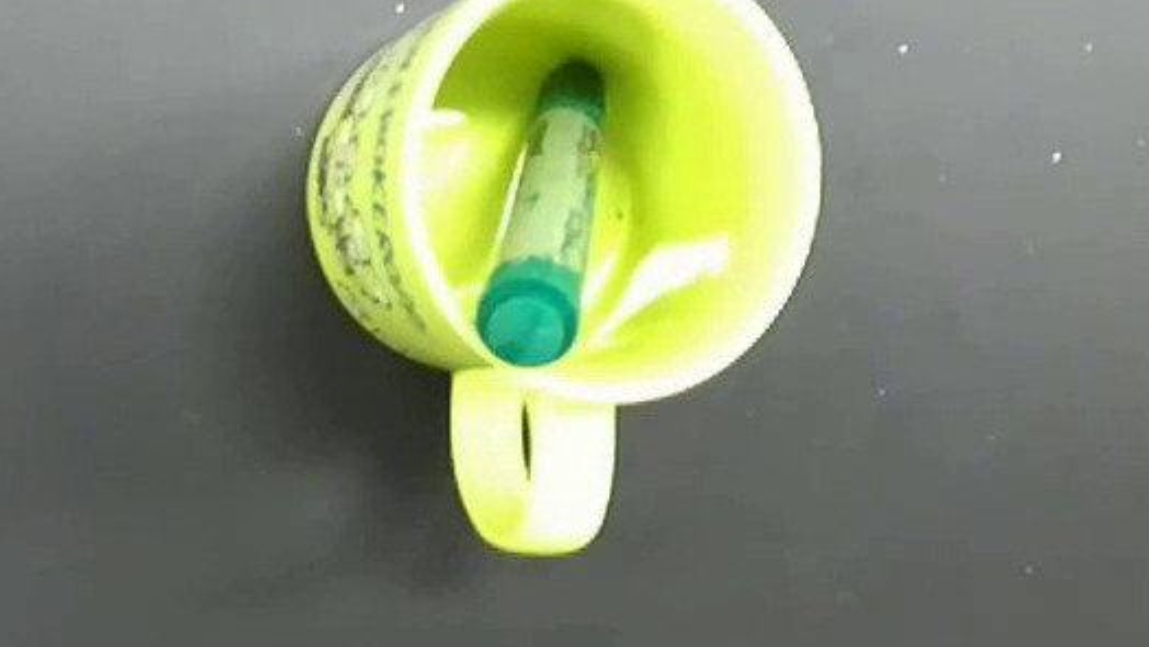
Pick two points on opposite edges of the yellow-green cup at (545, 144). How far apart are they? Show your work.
True size ~ 8.5 cm
Opposite edges: (459, 0), (692, 387)
Size in the image = sqrt((692 - 459)**2 + (387 - 0)**2) = 452 px
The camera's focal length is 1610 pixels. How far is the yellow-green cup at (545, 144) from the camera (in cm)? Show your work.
Distance from the camera = focal length * true size / size in the image = 1610 * 8.5 / 452 = 30.3 cm
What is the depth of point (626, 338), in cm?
35.5
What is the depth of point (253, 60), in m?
0.376
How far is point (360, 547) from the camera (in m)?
0.401
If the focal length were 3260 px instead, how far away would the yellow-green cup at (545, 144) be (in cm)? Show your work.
Distance from the camera = focal length * true size / size in the image = 3260 * 8.5 / 452 = 61.3 cm
